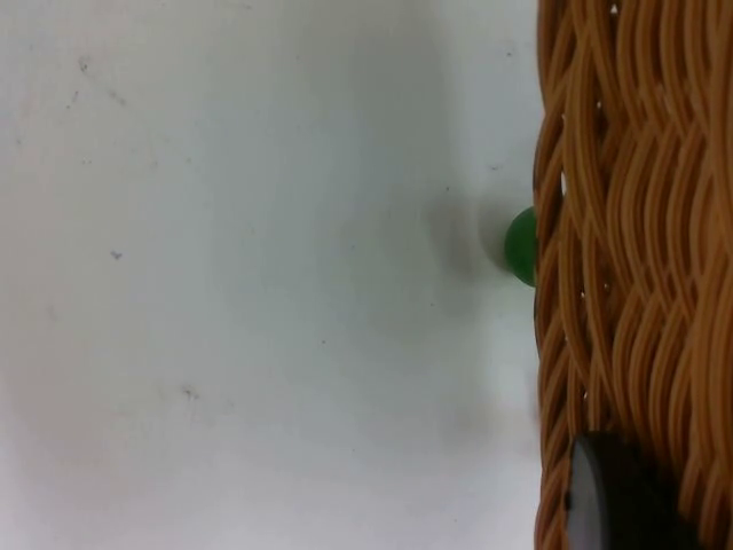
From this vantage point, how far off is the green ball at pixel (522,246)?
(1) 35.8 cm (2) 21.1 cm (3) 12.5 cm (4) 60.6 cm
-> (1)
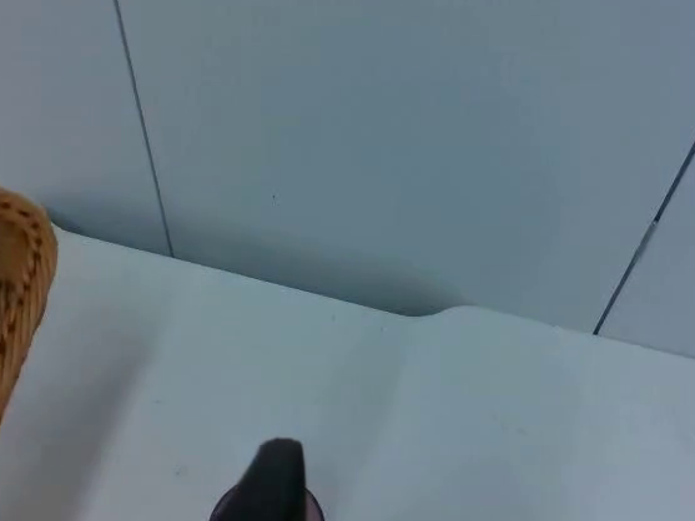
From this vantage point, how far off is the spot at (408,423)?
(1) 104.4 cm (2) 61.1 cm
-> (2)
